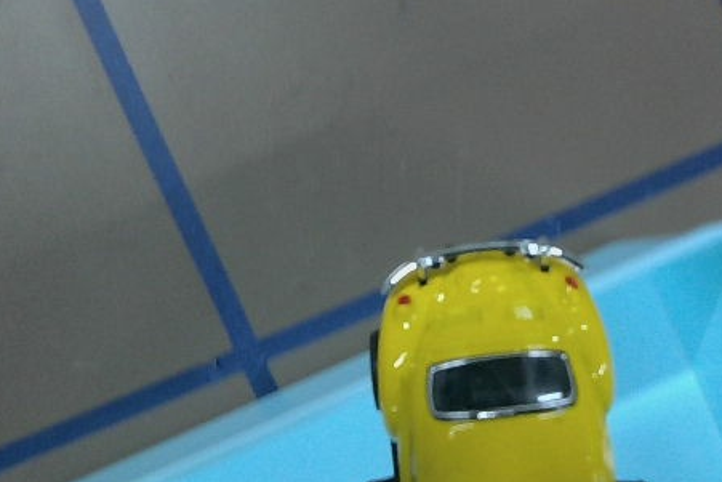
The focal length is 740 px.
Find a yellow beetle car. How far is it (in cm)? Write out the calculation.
Location: (490, 356)
Opposite edges: (395, 453), (607, 437)
Span in pixels = √((607 − 395)² + (453 − 437)²) = 213 px
Real span ≈ 4.2 cm
Depth = focal length × real span / span in pixels = 740 × 4.2 / 213 = 14.6 cm
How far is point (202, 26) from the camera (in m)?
0.295
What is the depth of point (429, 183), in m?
0.302
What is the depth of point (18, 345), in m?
0.301
